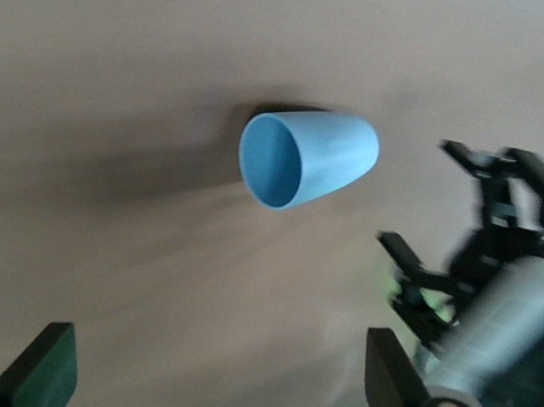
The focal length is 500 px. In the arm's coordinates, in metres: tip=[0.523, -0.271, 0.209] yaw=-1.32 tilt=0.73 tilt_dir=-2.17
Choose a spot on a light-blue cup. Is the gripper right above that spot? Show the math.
Light-blue cup: at (329, 159)
Where the gripper would land: (62, 103)
Error right in the image: about 0.173 m
Error up in the image: about -0.072 m
Image right, in the arm's axes = (cos(yaw), sin(yaw)) = (cos(-1.32), sin(-1.32)) = (0.248, -0.969)
Image up, in the arm's axes = (-sin(yaw), cos(yaw)) = (0.969, 0.248)
Move = error right * image right + error up * image up = 0.173 * (0.248, -0.969) + (-0.072) * (0.969, 0.248) = (-0.027, -0.185) m
New position = tip + move = (0.523, -0.271) + (-0.027, -0.185) = (0.496, -0.456) m
Length of the move = sqrt((-0.027)^2 + (-0.185)^2) = 0.187 m
Lined up (within 0.02 m)? 0.187 >= 0.02, so no
